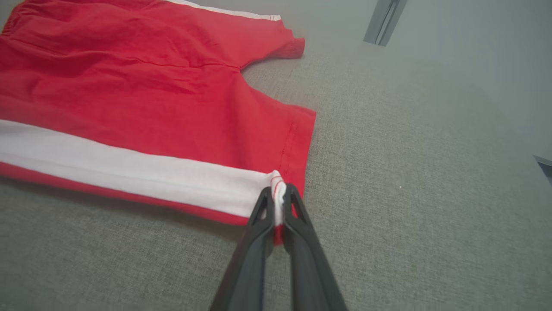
[request] Give the 3D distance separating the surface at (295, 150) and the garment @ (130, 99). Give it in centimetres.
[reply] Roughly 14.7 cm.
[request] What distance is the garment @ (130, 99) from the camera at? Give it in centimetres.
[reply] Roughly 17.8 cm.
[request] How far are the surface at (437, 263) and the surface at (221, 50) from each other? Give it in centimetres.
[reply] Roughly 25.9 cm.
[request] Range to the surface at (192, 293)? Give it in centimetres.
[reply] Roughly 11.4 cm.
